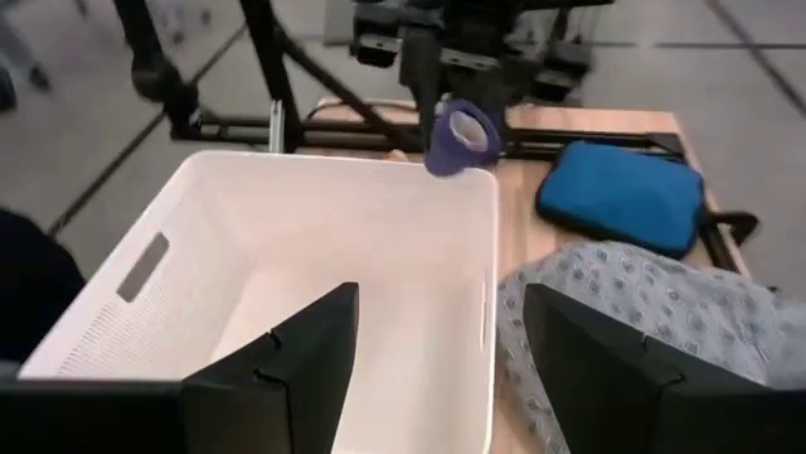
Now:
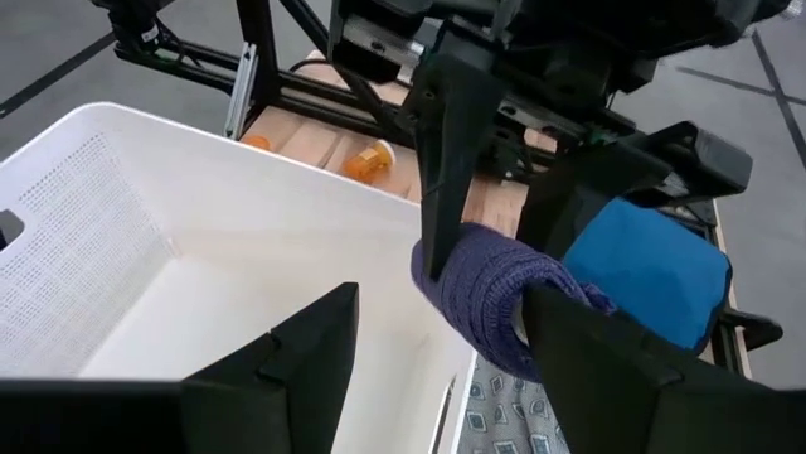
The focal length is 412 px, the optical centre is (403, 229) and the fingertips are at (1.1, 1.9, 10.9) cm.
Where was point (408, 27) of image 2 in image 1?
[392, 31]
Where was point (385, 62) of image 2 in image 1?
[387, 53]
